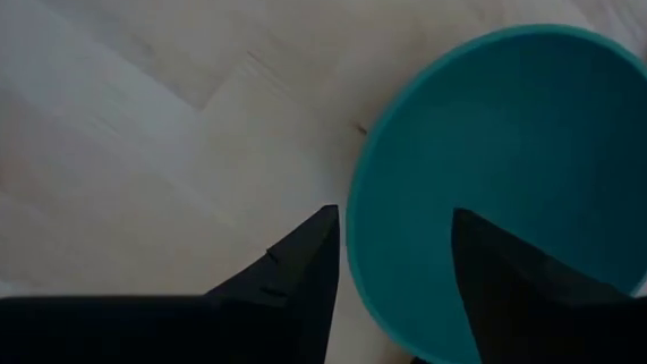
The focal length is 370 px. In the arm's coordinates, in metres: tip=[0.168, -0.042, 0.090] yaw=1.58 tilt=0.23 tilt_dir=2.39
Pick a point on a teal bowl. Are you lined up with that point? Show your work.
Teal bowl: pixel (526, 183)
Where the gripper would land: (348, 160)
Error right in the image ≈ 0.099 m
Error up in the image ≈ -0.012 m
Image right, in the arm's axes = (cos(yaw), sin(yaw)) = (cos(1.58), sin(1.58)) = (-0.009, 1.000)
Image up, in the arm's axes = (-sin(yaw), cos(yaw)) = (-1.000, -0.009)
Move = error right × image right + error up × image up = 0.099 × (-0.009, 1.000) + (-0.012) × (-1.000, -0.009) = (0.011, 0.099) m
New position = tip + move = (0.168, -0.042) + (0.011, 0.099) = (0.179, 0.057) m
Distance to move = √(0.011² + 0.099²) = 0.100 m
Lined up (within 0.02 m)? 0.100 ≥ 0.02, so no
